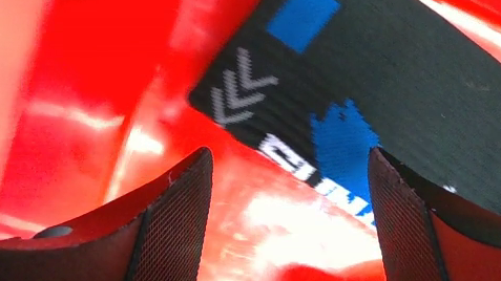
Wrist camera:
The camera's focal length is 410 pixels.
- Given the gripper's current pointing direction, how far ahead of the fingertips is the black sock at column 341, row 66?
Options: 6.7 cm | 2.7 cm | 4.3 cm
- 2.7 cm
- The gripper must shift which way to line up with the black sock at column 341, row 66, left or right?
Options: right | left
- right
